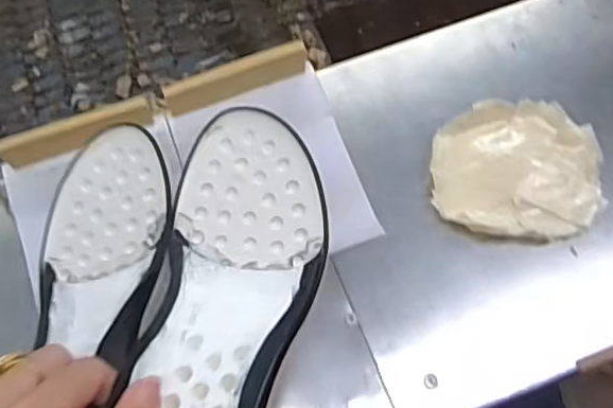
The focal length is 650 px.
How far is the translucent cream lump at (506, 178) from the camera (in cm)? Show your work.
Edges: (429, 169), (600, 169)
Real size ~ 11.9 cm
Size in pixels = 600 - 429 = 171 px
Distance from the camera = focal length * real size / size in pixels = 650 * 11.9 / 171 = 45.2 cm
